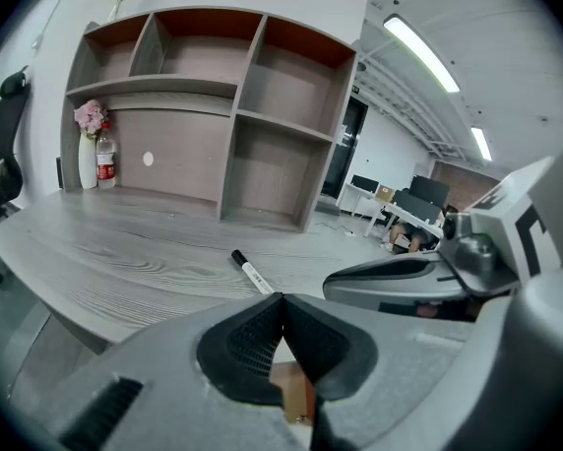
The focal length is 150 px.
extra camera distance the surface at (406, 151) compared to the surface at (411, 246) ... 1.37 metres
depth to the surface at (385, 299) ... 0.08 metres
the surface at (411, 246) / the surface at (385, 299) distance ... 2.54 metres
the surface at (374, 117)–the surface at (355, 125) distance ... 0.58 metres
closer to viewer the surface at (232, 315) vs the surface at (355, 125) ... The surface at (232, 315)
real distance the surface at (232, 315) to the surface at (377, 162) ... 4.31 metres
